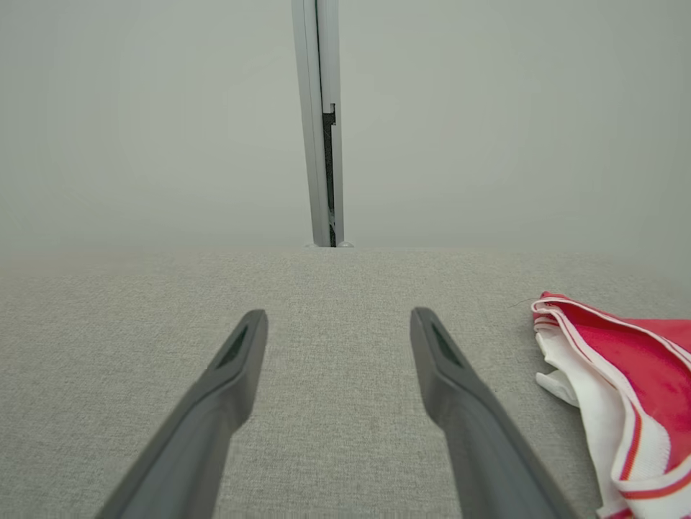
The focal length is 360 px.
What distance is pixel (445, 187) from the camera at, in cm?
Depth: 67.0 cm.
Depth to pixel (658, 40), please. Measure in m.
Looks like 0.526 m.
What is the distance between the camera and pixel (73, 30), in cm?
I'd estimate 56.7 cm.
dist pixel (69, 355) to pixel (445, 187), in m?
Just about 0.606 m.
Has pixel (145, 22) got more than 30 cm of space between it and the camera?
Yep
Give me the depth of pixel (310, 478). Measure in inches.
Roughly 7.4 in.
